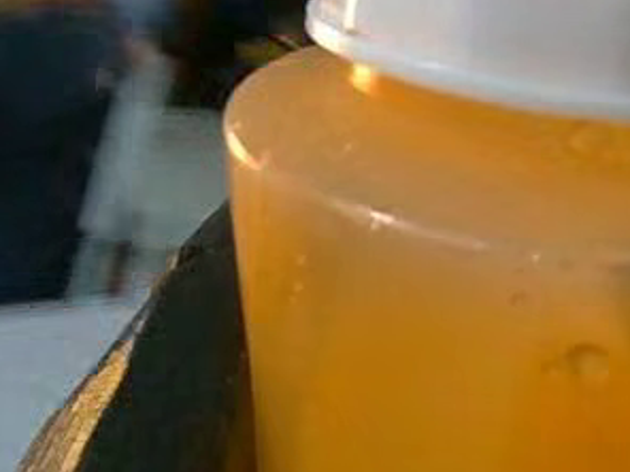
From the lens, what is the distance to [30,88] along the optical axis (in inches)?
37.56

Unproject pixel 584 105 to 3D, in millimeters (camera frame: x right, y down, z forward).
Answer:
(17, -9, 54)

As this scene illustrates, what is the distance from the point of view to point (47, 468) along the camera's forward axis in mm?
60

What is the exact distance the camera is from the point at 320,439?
6.1cm

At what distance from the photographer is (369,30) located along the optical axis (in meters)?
0.060

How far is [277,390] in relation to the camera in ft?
0.204

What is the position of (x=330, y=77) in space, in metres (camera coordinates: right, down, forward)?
(0.001, -0.012, 0.065)

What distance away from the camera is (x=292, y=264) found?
0.058 metres

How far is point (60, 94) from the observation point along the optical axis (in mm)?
963

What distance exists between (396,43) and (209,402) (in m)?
0.028

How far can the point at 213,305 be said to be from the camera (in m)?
0.066

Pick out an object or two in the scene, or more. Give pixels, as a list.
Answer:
- orange sauce bottle (543, 375)
